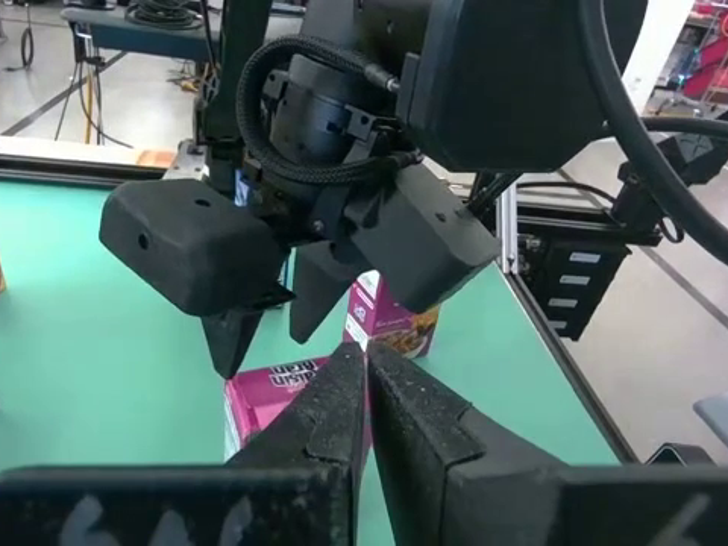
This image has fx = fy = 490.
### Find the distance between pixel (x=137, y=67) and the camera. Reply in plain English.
It's roughly 159.2 inches from the lens.

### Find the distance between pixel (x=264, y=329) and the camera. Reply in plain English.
It's roughly 18.2 inches from the lens.

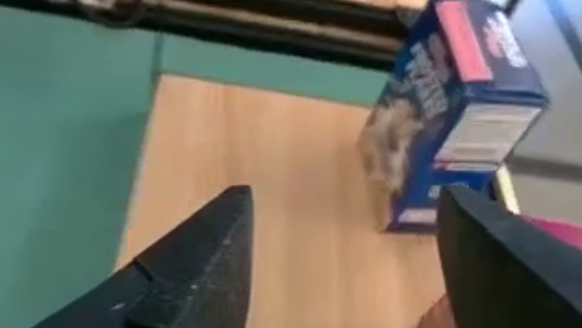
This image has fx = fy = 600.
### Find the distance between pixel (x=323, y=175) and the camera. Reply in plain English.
It's roughly 14.5 inches from the lens.

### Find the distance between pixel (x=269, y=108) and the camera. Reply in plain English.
It's roughly 15.5 inches from the lens.

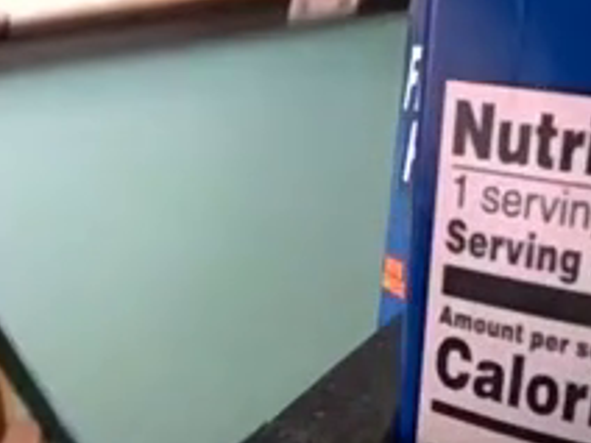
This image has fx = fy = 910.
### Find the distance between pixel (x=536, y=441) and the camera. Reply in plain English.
It's roughly 2.8 inches from the lens.

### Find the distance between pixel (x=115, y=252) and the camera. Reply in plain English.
It's roughly 20.5 inches from the lens.

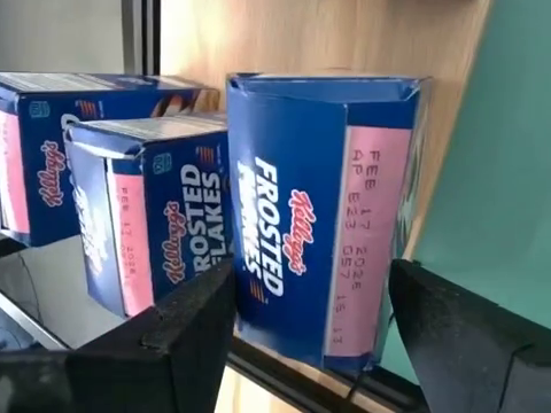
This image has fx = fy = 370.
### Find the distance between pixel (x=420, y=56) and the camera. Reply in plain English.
It's roughly 6.8 inches from the lens.

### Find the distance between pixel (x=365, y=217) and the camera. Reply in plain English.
It's roughly 3.2 inches from the lens.

